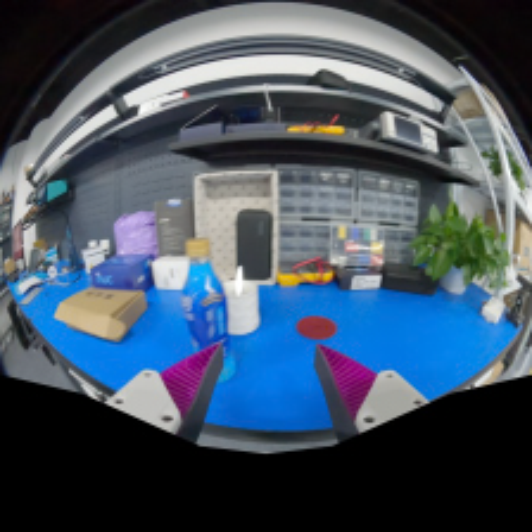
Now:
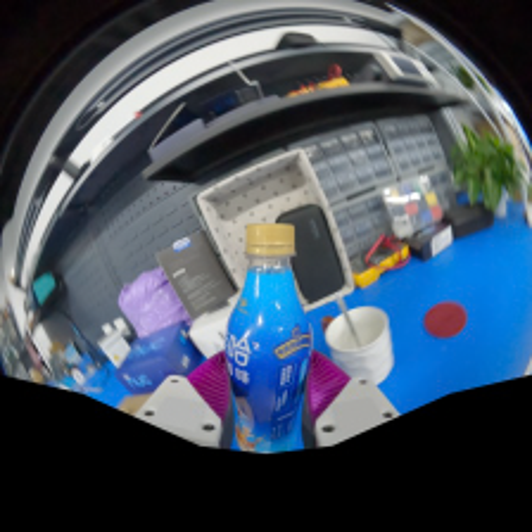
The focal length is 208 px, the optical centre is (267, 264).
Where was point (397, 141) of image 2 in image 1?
[371, 191]
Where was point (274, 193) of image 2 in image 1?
[249, 194]
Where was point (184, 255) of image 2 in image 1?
[172, 210]
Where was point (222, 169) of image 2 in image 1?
[228, 161]
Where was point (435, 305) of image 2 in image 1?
[317, 316]
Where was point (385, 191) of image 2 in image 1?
[335, 225]
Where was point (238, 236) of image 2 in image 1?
[213, 213]
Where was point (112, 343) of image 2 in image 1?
[92, 254]
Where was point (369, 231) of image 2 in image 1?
[311, 250]
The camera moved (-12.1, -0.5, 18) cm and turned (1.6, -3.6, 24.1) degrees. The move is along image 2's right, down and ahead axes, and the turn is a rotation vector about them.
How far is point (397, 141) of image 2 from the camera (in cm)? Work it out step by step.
In image 1: (371, 191)
Lens distortion: too large to triangulate
Depth ≈ 43.6 cm
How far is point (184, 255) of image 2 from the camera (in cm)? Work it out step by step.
In image 1: (172, 210)
Lens distortion: too large to triangulate
Depth ≈ 48.3 cm
